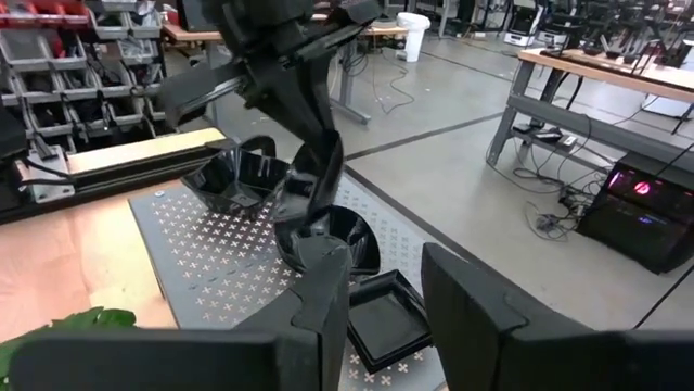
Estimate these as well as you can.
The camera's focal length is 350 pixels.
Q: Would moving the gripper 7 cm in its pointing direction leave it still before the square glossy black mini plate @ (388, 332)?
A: yes
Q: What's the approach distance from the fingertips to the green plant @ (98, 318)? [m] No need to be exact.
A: 0.13 m
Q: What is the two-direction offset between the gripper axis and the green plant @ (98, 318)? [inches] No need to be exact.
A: left: 8 in; down: 5 in
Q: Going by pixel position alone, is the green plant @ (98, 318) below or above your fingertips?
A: below
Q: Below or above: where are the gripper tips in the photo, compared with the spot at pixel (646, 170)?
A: below
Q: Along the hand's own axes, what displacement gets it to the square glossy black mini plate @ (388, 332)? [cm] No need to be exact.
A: right: 2 cm; down: 12 cm; forward: 11 cm
